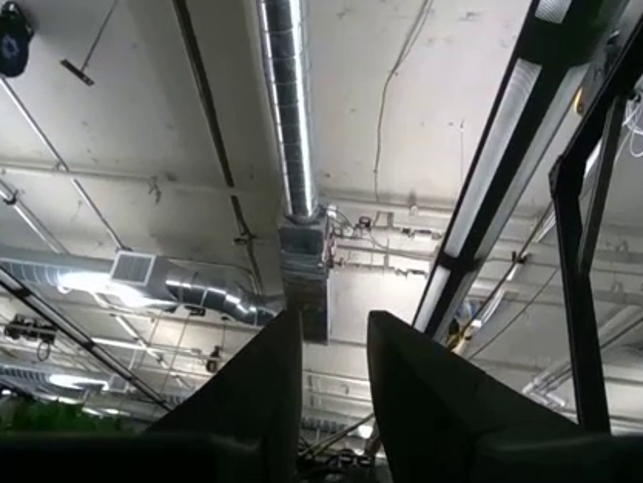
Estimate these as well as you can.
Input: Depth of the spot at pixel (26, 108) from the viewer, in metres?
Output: 2.136
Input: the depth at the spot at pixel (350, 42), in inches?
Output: 68.2
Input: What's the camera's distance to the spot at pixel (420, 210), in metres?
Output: 2.523
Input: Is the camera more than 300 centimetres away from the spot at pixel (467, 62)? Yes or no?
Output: No
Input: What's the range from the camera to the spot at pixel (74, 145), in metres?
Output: 2.343
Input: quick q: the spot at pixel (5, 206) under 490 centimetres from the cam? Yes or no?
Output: Yes
